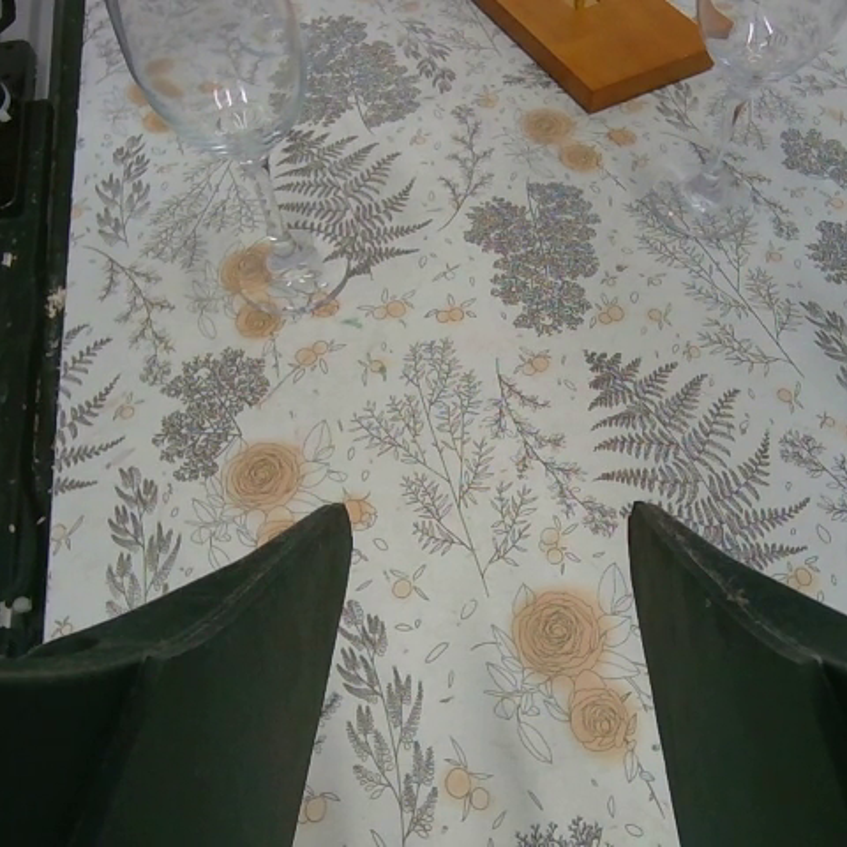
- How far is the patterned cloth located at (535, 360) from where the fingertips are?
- About 26 centimetres
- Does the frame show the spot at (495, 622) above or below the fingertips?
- Below
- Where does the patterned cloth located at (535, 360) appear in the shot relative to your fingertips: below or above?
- Above
